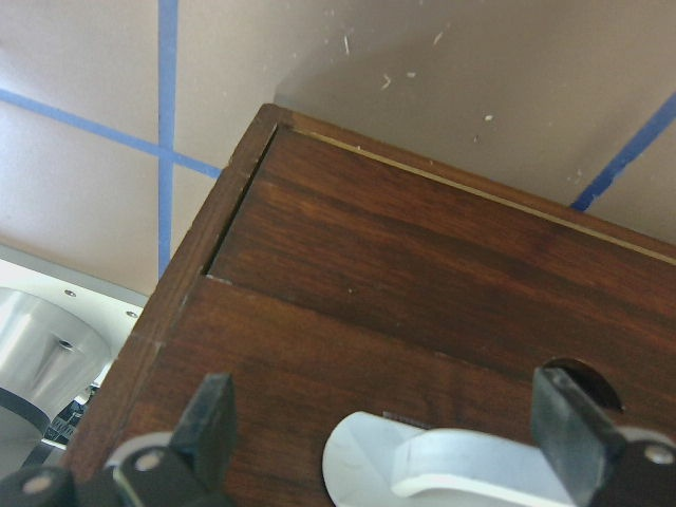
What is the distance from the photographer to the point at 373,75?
24.3 centimetres

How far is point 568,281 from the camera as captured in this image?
0.790 feet

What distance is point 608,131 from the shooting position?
9.34 inches

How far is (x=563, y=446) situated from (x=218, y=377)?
0.091 meters

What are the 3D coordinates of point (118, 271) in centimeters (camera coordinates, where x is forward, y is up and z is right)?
(43.4, -1.7, -20.0)

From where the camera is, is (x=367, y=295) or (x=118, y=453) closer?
(x=118, y=453)

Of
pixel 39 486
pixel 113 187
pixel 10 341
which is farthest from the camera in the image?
pixel 10 341

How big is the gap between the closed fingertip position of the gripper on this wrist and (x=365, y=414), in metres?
0.026

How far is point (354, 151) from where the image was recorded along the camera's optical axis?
25.6cm

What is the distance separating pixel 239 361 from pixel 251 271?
0.039 m

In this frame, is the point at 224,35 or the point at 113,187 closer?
the point at 224,35

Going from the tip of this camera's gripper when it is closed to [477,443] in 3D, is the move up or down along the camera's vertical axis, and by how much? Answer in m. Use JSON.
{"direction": "down", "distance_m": 0.025}

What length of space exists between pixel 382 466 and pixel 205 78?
0.694 ft

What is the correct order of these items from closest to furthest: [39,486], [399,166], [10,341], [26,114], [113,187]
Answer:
1. [39,486]
2. [399,166]
3. [26,114]
4. [113,187]
5. [10,341]

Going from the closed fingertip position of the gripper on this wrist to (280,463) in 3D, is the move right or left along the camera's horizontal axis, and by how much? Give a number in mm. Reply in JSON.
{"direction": "left", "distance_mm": 33}

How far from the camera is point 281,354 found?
18.0 cm

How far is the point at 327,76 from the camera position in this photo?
0.815ft

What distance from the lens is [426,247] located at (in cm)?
22.9

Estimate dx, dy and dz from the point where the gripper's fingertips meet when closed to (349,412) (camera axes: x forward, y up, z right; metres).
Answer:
(0.016, -0.018, -0.011)

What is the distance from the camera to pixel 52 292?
466 millimetres

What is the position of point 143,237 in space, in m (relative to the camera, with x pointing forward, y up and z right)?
(0.387, 0.012, -0.159)

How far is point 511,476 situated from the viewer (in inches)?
6.26

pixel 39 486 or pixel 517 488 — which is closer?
pixel 39 486

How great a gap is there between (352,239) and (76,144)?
8.61 inches

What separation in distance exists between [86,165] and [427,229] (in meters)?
0.245

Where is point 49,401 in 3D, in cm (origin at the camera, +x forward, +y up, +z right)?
(47.5, -14.4, -28.7)

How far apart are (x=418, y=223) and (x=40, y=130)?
259 millimetres
